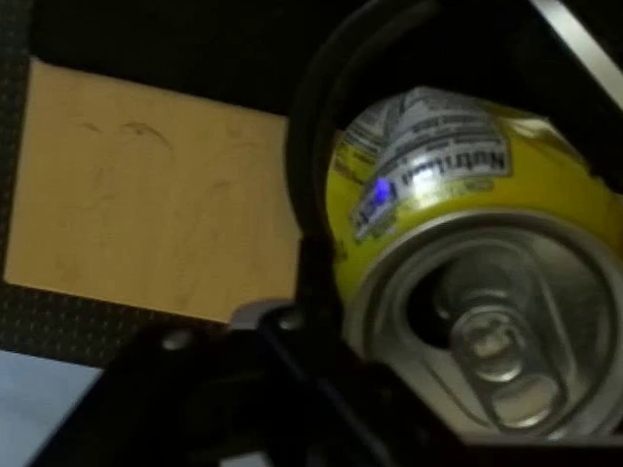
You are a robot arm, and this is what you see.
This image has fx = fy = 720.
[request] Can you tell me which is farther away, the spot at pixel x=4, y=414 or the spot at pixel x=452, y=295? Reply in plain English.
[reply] The spot at pixel x=4, y=414, I'd say.
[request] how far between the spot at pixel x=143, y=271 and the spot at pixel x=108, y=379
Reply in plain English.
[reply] About 353 millimetres.
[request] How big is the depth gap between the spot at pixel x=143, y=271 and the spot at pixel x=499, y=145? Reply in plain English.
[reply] Roughly 305 millimetres.
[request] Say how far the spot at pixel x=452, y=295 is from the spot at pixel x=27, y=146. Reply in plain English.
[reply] Straight line: 368 millimetres.
